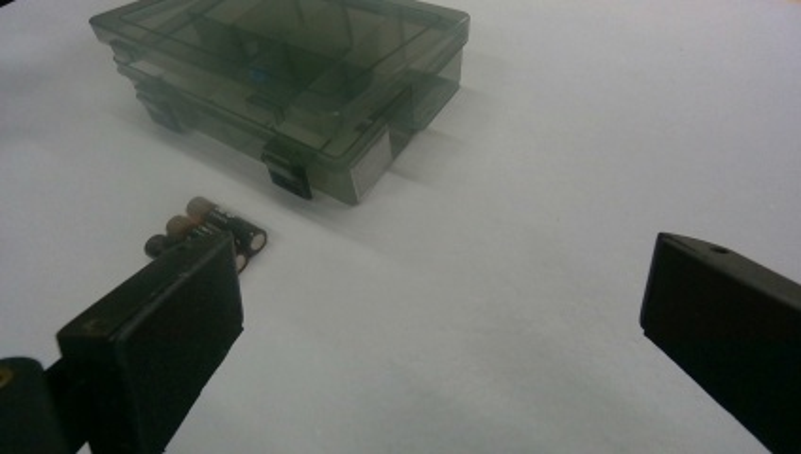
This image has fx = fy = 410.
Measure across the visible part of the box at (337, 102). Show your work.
Actual size ~ 19.3 cm
Opposite edges: (142, 102), (444, 102)
Size in the image = 444 - 142 = 302 px
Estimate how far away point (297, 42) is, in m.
0.272
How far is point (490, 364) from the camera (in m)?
0.177
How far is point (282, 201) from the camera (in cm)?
24.0
